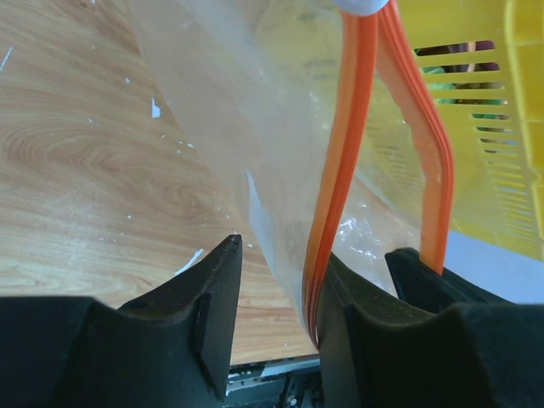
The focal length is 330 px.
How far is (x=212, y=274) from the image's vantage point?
100 millimetres

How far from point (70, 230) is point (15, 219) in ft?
0.108

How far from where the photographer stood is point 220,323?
10.4cm

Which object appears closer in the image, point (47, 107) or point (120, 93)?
point (47, 107)

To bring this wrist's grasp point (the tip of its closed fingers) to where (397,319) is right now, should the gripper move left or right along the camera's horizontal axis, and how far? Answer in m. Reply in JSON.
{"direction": "right", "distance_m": 0.025}

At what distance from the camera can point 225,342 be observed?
0.115 m

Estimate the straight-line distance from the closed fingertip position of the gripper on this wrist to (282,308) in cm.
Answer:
28.9

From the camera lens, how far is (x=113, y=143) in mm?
244

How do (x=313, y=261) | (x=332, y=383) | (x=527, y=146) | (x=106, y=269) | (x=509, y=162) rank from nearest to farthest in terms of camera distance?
(x=332, y=383)
(x=313, y=261)
(x=527, y=146)
(x=509, y=162)
(x=106, y=269)

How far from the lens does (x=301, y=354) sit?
46.7 cm

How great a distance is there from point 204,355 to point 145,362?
1.14 inches

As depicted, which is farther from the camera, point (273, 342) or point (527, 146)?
point (273, 342)

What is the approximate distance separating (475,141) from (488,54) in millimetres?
98

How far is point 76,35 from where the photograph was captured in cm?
21.5

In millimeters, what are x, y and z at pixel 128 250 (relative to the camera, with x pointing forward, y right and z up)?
(268, -120, -35)

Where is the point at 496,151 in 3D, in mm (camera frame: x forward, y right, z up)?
(232, 155, 39)

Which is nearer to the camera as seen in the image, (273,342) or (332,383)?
(332,383)

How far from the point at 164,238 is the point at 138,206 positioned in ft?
0.121

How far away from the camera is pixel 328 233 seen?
114mm

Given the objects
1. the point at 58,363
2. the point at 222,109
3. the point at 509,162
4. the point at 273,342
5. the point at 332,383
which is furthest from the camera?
the point at 273,342

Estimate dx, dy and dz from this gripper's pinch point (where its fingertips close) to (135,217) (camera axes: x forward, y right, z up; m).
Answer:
(0.117, -0.113, 0.010)

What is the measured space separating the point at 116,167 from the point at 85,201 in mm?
33

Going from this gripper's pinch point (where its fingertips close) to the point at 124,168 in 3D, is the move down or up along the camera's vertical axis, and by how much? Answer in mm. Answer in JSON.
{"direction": "up", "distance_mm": 48}

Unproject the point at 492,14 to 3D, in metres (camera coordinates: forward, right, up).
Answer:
(0.136, 0.089, 0.080)

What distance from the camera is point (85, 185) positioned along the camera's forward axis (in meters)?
0.236

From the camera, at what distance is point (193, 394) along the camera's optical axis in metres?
0.077

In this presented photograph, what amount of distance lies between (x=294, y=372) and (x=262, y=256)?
0.197 meters
